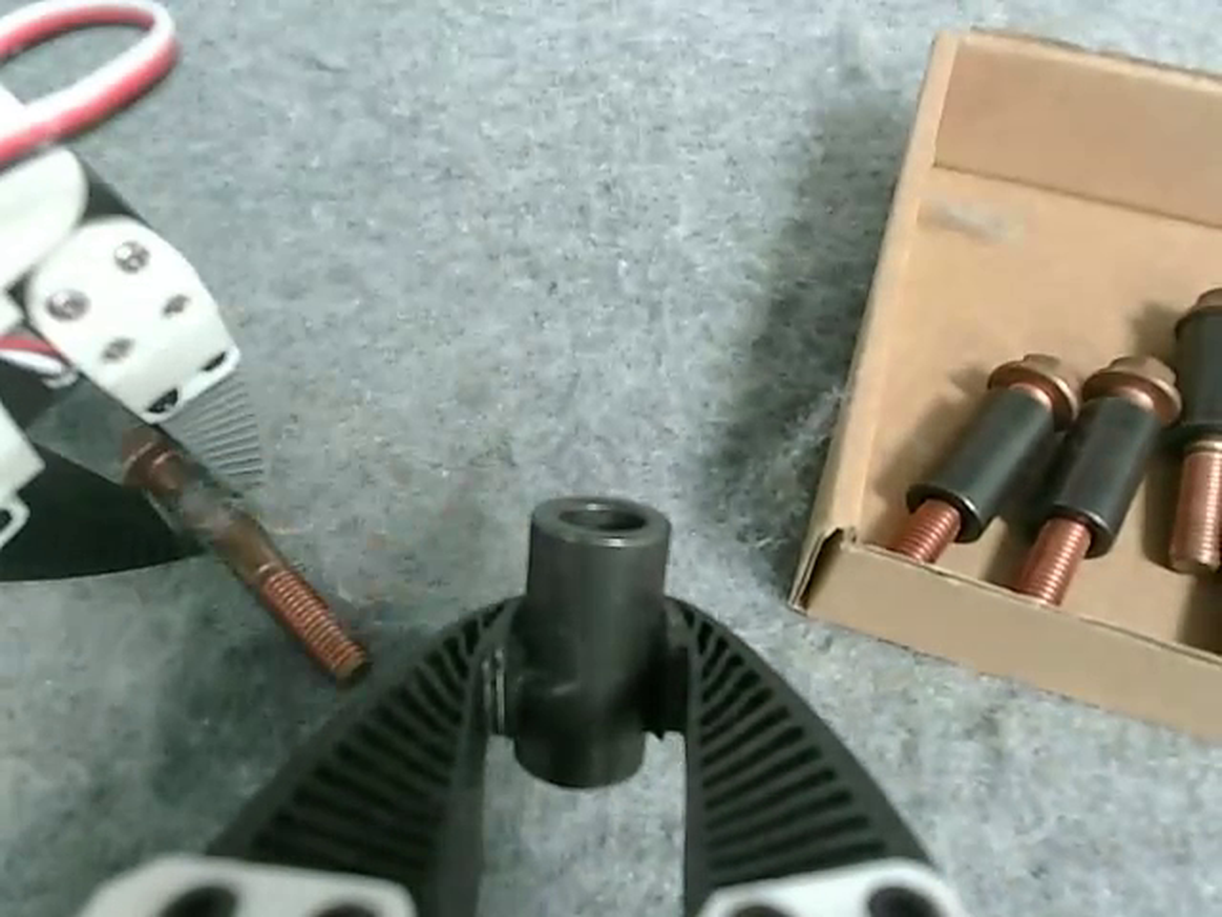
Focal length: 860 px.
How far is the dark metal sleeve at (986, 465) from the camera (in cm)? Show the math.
Actual span ≈ 1.4 cm
Opposite edges: (958, 441), (1014, 488)
Span in pixels = √((1014 - 958)² + (488 - 441)²) = 73 px
Distance from the camera = focal length · actual span / span in pixels = 860 · 1.4 / 73 = 16.5 cm
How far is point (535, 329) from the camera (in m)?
0.215
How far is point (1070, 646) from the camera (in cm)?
15.1
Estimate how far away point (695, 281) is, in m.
0.225
